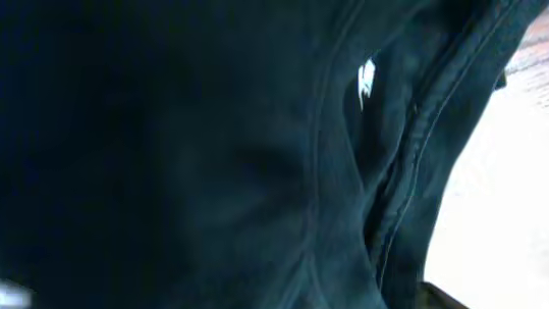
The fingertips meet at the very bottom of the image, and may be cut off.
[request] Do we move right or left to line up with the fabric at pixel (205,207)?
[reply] left
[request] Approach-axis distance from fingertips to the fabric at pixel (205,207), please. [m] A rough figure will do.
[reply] 0.03
